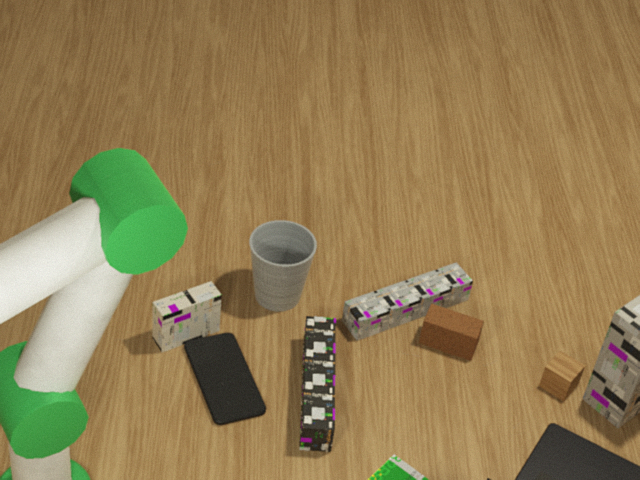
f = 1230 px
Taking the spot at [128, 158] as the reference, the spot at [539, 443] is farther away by thirty-seven centimetres.
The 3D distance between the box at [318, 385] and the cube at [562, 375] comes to thirty-three centimetres.
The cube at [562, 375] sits one hundred sixty-one centimetres from the camera.
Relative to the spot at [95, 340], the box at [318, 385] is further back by thirty-one centimetres.
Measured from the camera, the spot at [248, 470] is one hundred fifty centimetres away.
